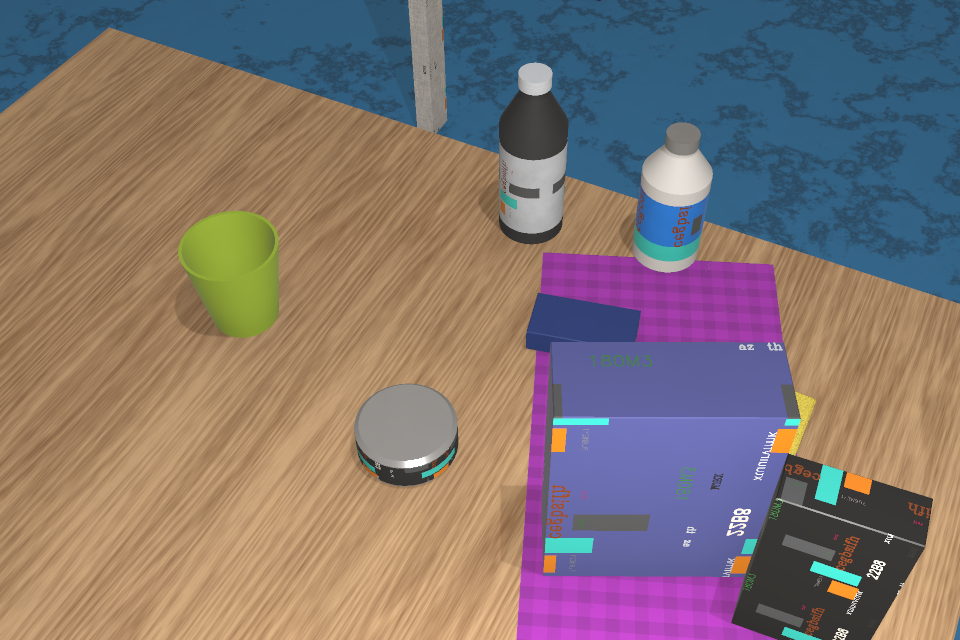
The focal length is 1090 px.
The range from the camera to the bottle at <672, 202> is 980 mm.
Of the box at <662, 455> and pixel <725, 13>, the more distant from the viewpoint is pixel <725, 13>.
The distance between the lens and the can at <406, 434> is 885 mm.
